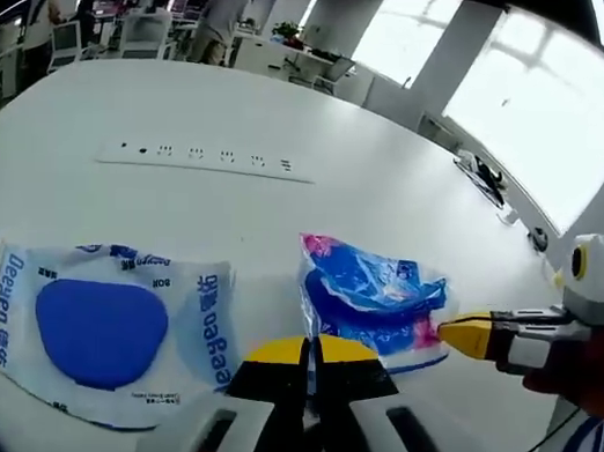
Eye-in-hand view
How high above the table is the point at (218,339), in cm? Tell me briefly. It's 2.0 cm up.
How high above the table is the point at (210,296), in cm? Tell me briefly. Its height is 1.8 cm.
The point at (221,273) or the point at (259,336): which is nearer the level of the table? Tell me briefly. It's the point at (259,336).
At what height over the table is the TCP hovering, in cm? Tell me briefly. The drop is 5.8 cm.
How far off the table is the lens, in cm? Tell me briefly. The camera is at 17.2 cm.
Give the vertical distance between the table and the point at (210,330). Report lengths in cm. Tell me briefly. It's 1.7 cm up.
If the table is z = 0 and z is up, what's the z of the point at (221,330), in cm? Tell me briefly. Its height is 2.5 cm.
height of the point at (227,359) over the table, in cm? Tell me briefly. Its height is 2.0 cm.
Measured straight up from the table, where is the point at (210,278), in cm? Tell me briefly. It's 1.6 cm up.
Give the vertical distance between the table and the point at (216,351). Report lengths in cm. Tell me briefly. Its height is 1.7 cm.
